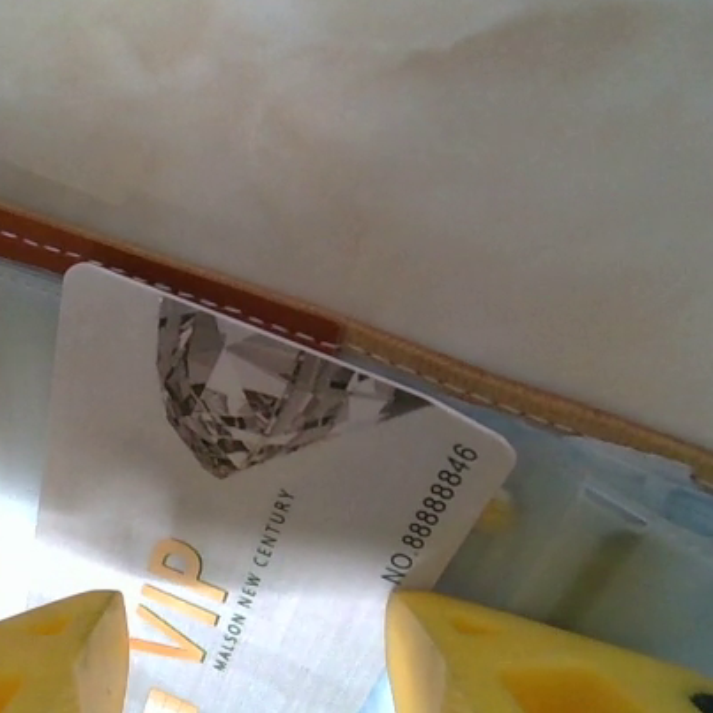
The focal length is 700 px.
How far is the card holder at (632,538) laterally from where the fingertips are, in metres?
Right by 0.040 meters
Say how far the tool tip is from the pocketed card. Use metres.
0.020 meters
